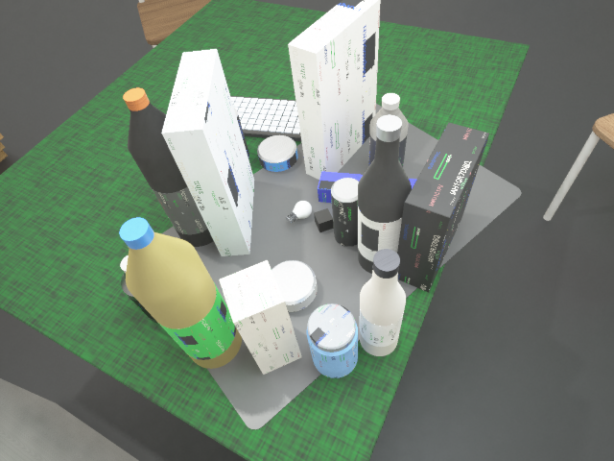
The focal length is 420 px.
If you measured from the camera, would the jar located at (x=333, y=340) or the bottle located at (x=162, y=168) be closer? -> jar
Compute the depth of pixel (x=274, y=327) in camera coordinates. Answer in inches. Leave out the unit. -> 21.3
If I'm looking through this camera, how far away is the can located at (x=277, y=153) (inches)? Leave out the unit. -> 34.8
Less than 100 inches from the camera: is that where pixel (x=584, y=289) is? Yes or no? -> yes
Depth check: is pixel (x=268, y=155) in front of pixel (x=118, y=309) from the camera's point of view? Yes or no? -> no
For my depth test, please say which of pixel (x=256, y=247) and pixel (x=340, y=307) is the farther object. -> pixel (x=256, y=247)
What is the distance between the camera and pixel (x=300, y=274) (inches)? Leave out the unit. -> 27.7
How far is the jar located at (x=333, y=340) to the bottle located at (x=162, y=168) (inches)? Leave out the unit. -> 14.1
